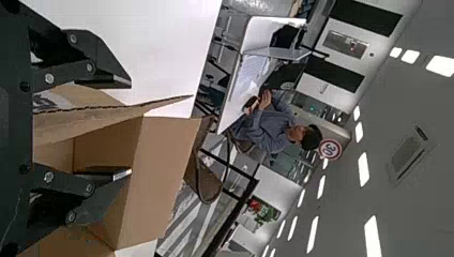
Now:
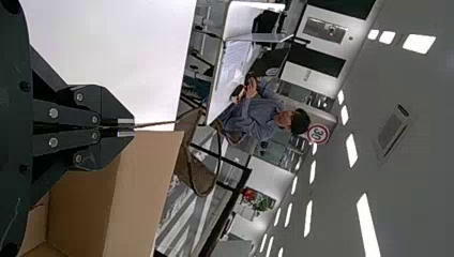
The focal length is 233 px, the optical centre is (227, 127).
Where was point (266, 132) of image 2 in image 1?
[276, 145]
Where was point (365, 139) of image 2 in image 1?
[378, 160]
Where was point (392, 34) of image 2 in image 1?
[416, 54]
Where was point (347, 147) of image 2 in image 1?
[359, 165]
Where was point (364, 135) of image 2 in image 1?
[377, 155]
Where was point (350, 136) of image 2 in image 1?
[363, 155]
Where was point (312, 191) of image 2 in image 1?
[319, 206]
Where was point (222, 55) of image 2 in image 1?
[238, 67]
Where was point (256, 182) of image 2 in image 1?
[262, 192]
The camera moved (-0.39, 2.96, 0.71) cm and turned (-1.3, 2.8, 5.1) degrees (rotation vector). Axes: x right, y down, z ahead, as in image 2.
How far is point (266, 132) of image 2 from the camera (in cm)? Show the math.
Match in image 1: (276, 145)
Lens distortion: small
Corrected for the turn = (276, 145) rotated by (1.3, -2.8, -5.1) degrees = (265, 136)
Disparity in y = 136 − 132 = 4 px, too small to triangulate
Estimated depth ≈ 198.9 cm
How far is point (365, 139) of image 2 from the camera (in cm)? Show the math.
Match in image 1: (378, 160)
Lens distortion: small
Corrected for the turn = (378, 160) rotated by (1.3, -2.8, -5.1) degrees = (364, 141)
Disparity in y = 141 − 139 = 2 px, too small to triangulate
Estimated depth ≈ 479.4 cm
